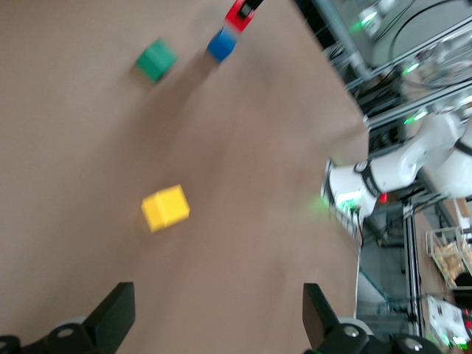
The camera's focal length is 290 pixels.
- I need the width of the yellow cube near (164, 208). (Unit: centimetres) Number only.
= 7.3
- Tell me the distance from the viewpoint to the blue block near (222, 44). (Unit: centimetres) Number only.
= 71.3
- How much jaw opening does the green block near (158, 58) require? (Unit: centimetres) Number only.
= 7.1
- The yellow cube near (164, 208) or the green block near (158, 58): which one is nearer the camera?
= yellow cube
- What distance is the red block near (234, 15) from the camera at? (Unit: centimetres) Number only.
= 59.9
